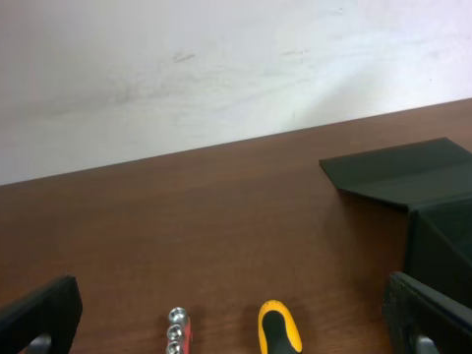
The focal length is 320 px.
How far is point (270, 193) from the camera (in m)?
0.452
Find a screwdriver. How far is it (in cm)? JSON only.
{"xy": [278, 335], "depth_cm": 23.1}
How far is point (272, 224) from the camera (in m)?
0.392
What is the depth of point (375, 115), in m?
0.631
